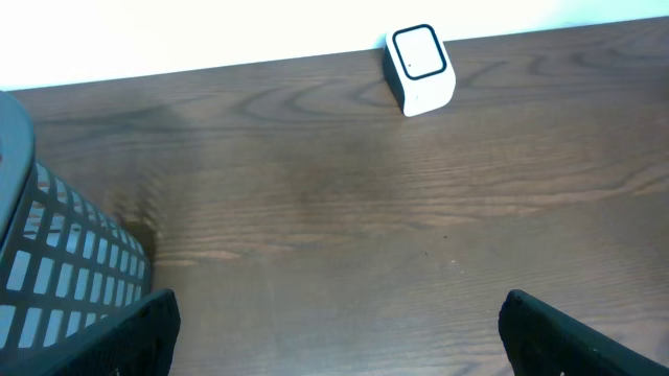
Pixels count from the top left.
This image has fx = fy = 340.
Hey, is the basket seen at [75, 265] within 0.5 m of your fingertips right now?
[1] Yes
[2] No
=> 1
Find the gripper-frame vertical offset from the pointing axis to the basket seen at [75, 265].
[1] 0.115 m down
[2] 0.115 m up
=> 1
